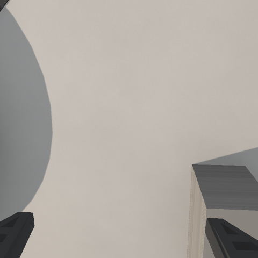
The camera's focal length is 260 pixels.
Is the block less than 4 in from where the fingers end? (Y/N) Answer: Y
